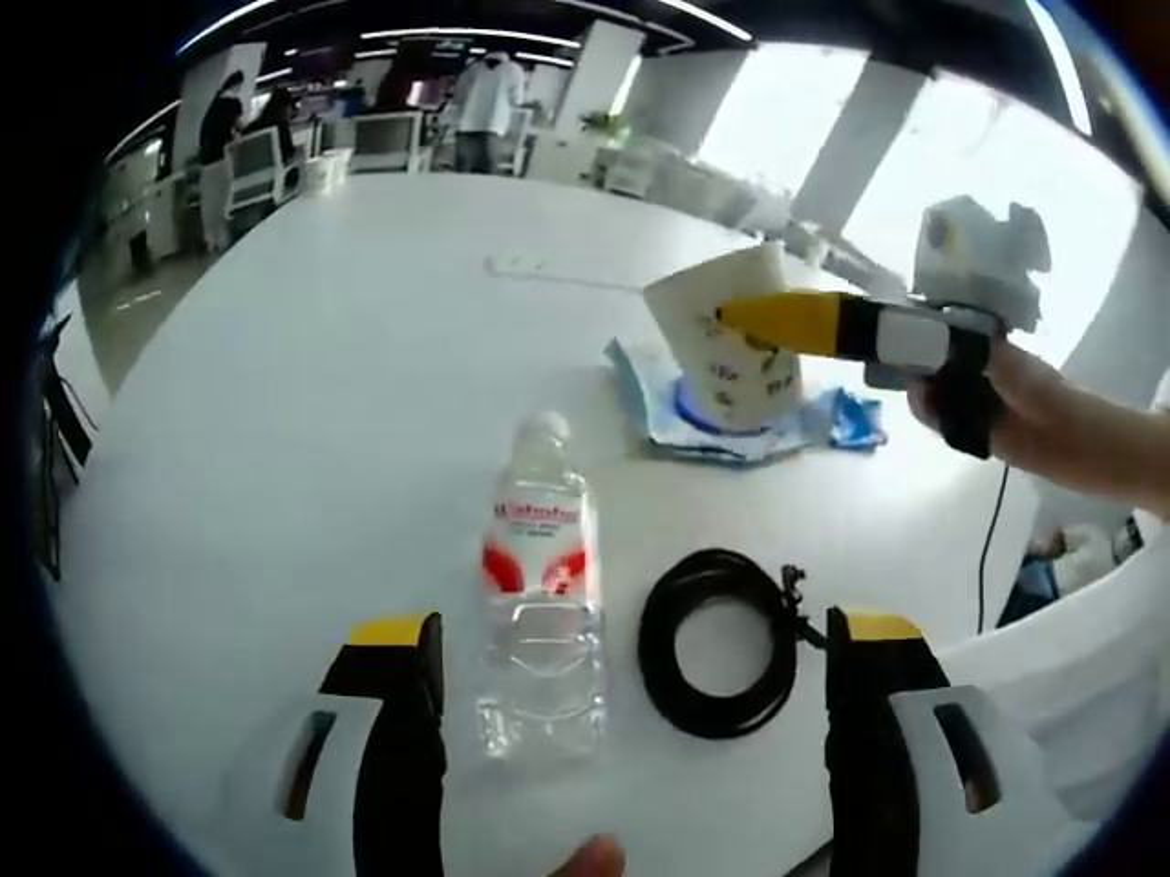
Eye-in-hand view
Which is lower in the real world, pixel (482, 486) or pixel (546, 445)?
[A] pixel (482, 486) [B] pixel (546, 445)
A
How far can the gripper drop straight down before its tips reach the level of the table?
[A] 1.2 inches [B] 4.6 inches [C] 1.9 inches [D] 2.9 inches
D
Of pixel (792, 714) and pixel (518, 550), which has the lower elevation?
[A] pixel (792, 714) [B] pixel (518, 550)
A
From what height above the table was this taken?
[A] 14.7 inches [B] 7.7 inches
B
